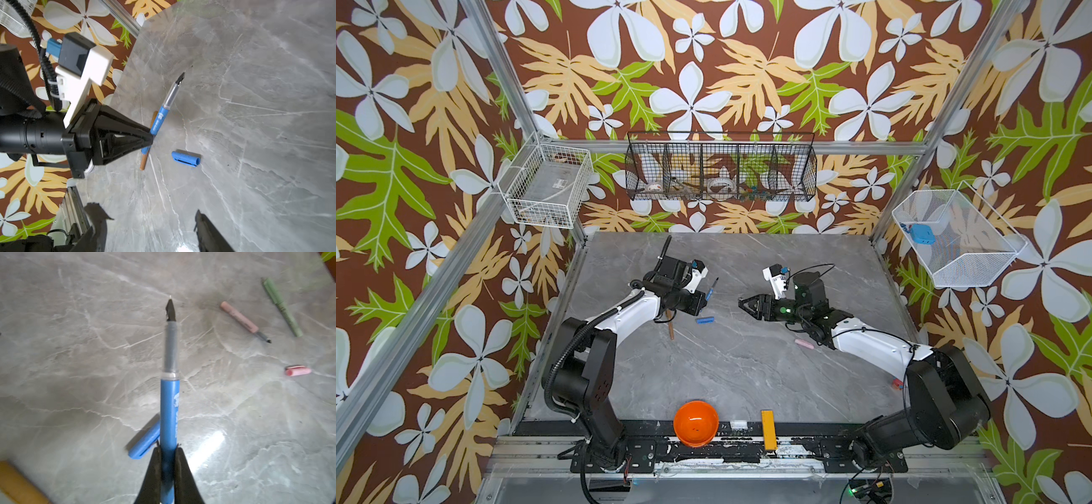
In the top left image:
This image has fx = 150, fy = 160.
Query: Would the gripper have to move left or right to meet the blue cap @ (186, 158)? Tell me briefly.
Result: Easy: right.
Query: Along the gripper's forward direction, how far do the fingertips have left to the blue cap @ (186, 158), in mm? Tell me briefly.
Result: 161 mm along the approach axis.
